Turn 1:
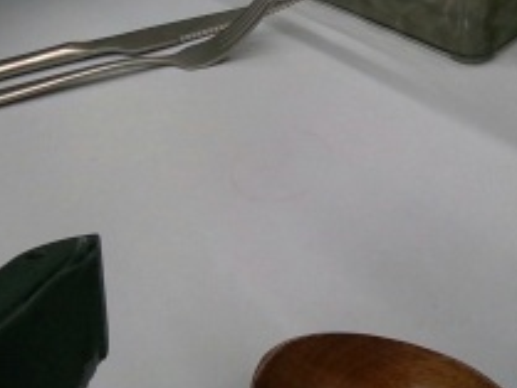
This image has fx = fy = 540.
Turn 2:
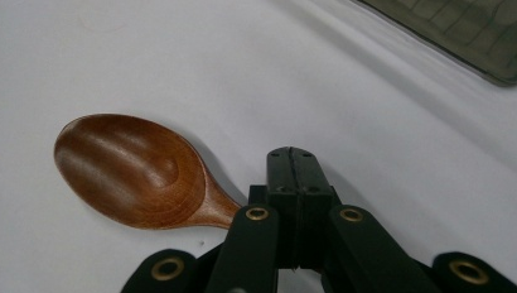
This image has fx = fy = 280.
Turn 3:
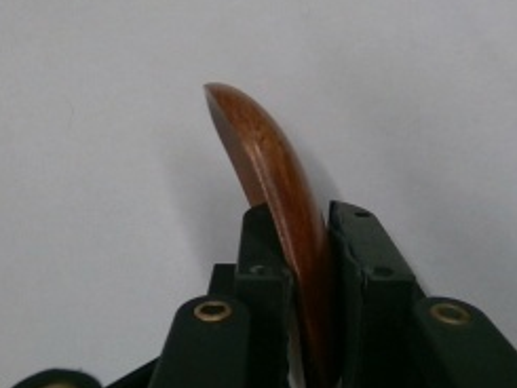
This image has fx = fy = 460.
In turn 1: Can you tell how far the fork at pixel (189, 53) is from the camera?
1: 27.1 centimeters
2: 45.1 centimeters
1
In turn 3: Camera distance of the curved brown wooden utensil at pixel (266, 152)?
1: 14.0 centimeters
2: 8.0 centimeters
2
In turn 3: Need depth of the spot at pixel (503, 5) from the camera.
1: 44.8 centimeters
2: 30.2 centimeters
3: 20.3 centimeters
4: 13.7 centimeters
4
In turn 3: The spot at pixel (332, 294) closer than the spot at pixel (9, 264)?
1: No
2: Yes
2
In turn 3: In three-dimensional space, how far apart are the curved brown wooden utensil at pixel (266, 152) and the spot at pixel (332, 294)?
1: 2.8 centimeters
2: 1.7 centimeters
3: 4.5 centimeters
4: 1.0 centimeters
1
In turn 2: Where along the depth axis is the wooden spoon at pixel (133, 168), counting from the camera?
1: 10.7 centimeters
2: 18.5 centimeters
1
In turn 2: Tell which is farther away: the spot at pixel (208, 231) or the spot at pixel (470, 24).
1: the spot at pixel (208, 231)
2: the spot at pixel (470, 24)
2
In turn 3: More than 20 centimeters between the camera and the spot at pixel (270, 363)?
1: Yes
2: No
2
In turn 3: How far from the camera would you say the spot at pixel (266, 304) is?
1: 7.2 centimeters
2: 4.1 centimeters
1
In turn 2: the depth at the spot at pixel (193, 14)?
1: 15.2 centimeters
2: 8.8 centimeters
1
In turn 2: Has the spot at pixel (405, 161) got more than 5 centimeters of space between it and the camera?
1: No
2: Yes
2
